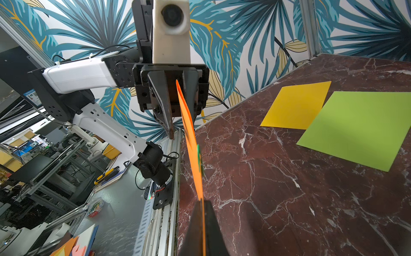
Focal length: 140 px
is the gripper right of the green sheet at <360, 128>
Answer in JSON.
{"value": false}
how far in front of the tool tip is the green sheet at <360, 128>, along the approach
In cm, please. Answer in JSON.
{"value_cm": 22.1}
